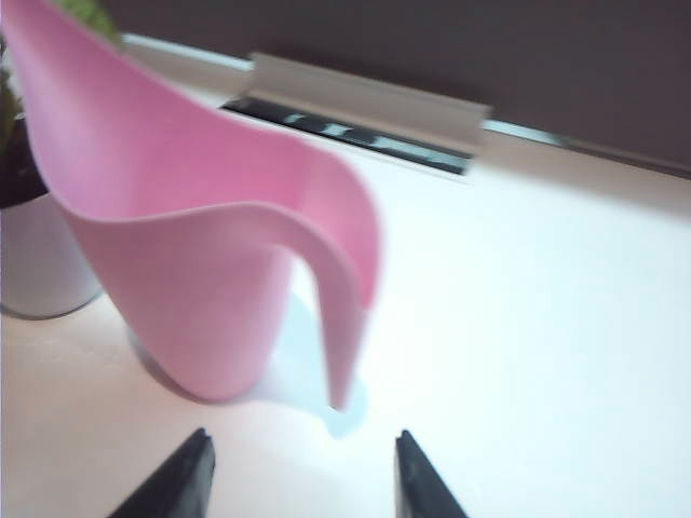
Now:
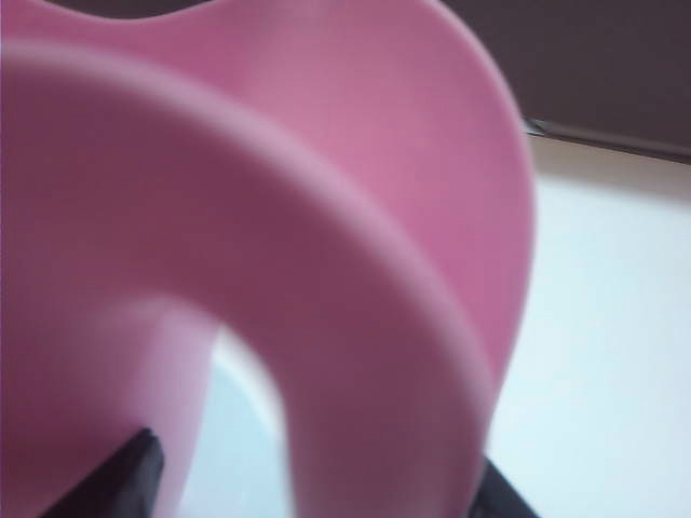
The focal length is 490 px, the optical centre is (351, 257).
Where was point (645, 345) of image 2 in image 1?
[586, 315]
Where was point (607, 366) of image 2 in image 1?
[551, 325]
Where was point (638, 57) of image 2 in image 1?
[653, 90]
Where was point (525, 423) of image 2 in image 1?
[480, 350]
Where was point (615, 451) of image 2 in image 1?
[535, 373]
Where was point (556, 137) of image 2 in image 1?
[583, 150]
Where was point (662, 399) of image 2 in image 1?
[582, 349]
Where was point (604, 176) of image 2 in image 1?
[612, 187]
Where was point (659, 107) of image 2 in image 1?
[671, 131]
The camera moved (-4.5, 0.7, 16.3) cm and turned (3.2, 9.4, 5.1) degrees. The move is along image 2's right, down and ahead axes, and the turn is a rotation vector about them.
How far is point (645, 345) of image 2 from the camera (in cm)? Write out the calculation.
In image 1: (586, 315)
Lens distortion: small
With the camera's turn undone = (586, 315) rotated by (-3.2, -9.4, -5.1) degrees = (500, 322)
Disparity in x = 500 - 645 = -145 px
Pixels from centre = 500 - 351 = 149 px
Depth = (focal length * move right - pixels from centre * move ahead) / disparity = (490 * (-4.5) - 149 * 16.3) / (-145) = (-2205 - 2428.7) / (-145) = -4633.7 / (-145) = 32.0 cm
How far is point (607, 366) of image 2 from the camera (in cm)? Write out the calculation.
In image 1: (551, 325)
Lens distortion: small
With the camera's turn undone = (551, 325) rotated by (-3.2, -9.4, -5.1) degrees = (470, 335)
Disparity in x = 470 - 607 = -137 px
Pixels from centre = 470 - 351 = 119 px
Depth = (focal length * move right - pixels from centre * move ahead) / disparity = (490 * (-4.5) - 119 * 16.3) / (-137) = (-2205 - 1939.7) / (-137) = -4144.7 / (-137) = 30.3 cm
